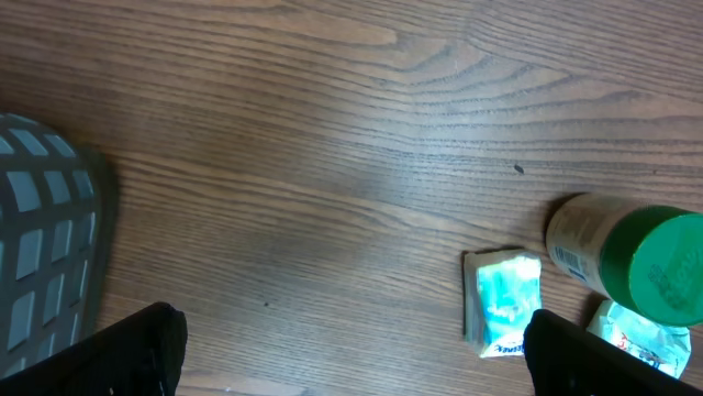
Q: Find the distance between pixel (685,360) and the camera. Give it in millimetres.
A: 264 mm
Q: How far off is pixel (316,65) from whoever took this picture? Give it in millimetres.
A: 254 mm
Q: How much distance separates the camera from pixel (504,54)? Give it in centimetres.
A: 25.6 cm
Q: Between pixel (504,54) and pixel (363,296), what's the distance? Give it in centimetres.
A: 20.8 cm
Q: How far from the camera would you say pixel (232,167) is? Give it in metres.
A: 0.262 m
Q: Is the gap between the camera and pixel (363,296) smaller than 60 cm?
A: yes
